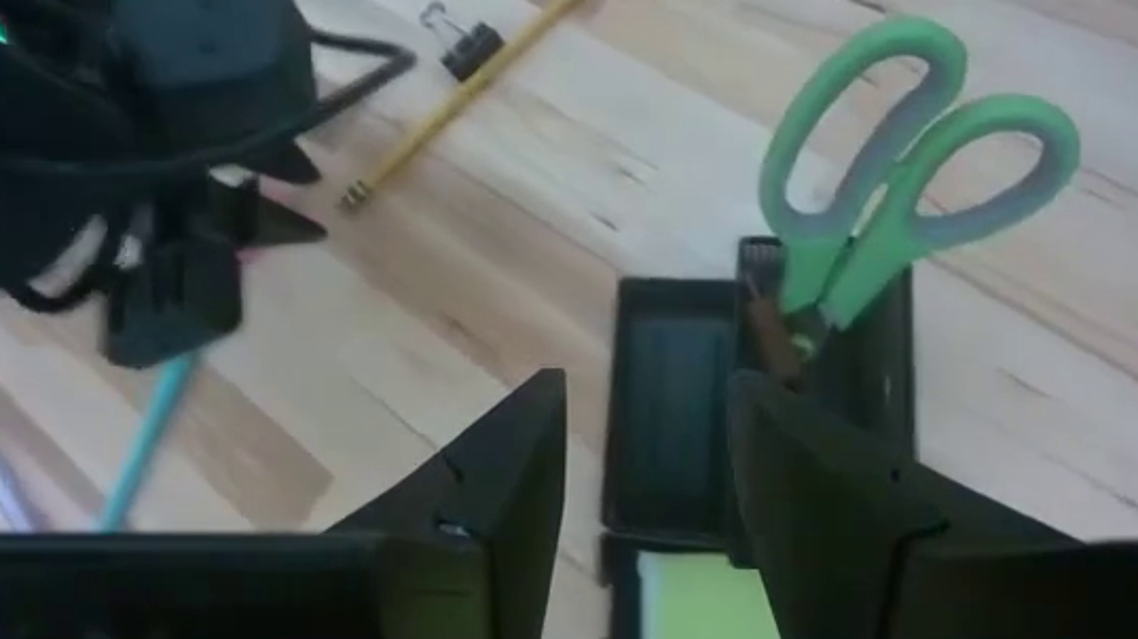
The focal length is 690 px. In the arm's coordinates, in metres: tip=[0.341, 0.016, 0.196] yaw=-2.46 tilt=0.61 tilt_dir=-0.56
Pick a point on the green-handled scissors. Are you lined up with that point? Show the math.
Green-handled scissors: pixel (893, 233)
Spot straight below the gripper: (711, 414)
Offset right in the picture ≈ 0.058 m
Offset up in the picture ≈ 0.048 m
Picture right, in the arm's axes = (cos(yaw), sin(yaw)) = (cos(-2.46), sin(-2.46)) = (-0.777, -0.630)
Picture up, in the arm's axes = (-sin(yaw), cos(yaw)) = (0.630, -0.777)
Move = offset right × picture right + offset up × picture up = 0.058 × (-0.777, -0.630) + 0.048 × (0.630, -0.777) = (-0.015, -0.074) m
New position = tip + move = (0.341, 0.016) + (-0.015, -0.074) = (0.326, -0.058) m
Distance to move = √((-0.015)² + (-0.074)²) = 0.076 m
Lined up (within 0.02 m)? 0.076 ≥ 0.02, so no
